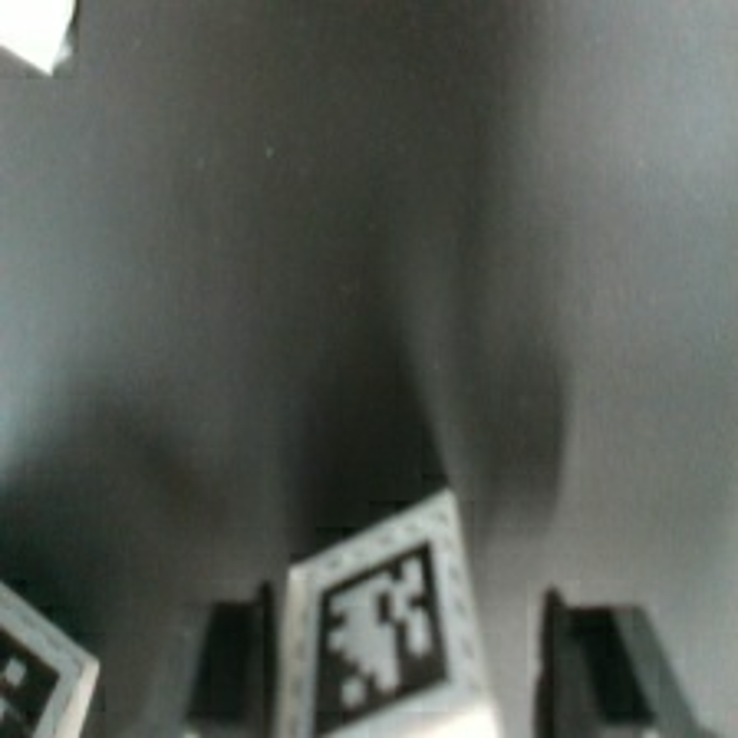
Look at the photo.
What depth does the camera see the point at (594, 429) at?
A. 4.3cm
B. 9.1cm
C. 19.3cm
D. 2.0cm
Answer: B. 9.1cm
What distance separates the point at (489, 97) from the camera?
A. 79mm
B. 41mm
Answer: A. 79mm
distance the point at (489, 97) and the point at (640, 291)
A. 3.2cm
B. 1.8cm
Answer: A. 3.2cm
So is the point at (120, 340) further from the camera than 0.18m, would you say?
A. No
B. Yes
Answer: A. No
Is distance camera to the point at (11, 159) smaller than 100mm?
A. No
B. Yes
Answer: B. Yes
